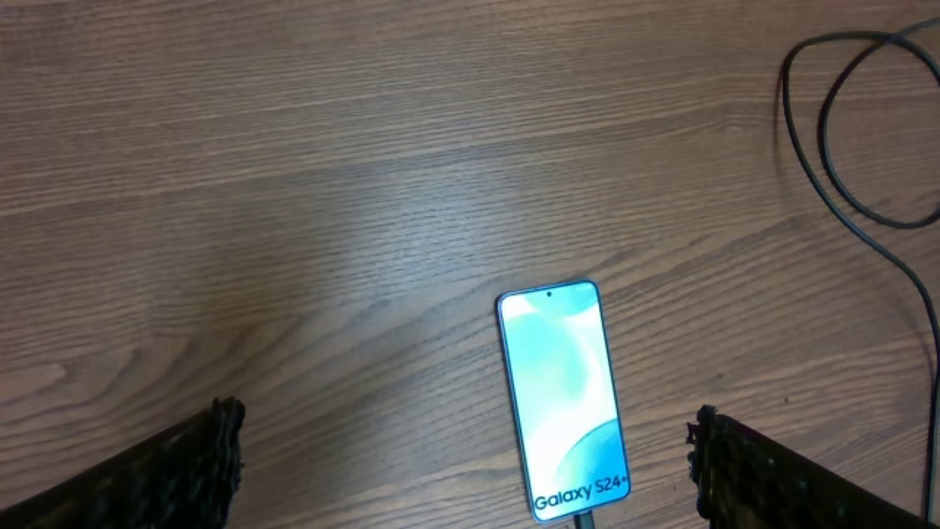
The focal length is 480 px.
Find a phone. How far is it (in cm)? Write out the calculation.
Position in the image: (573, 447)
Endpoints: (514, 409), (614, 392)
Span in the image = √((614 - 514)² + (409 - 392)²) = 101 px
Actual span ≈ 7.2 cm
Distance from the camera = focal length · actual span / span in the image = 480 · 7.2 / 101 = 34.2 cm
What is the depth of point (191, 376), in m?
0.280
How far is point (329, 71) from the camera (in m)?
0.308
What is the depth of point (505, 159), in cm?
33.2
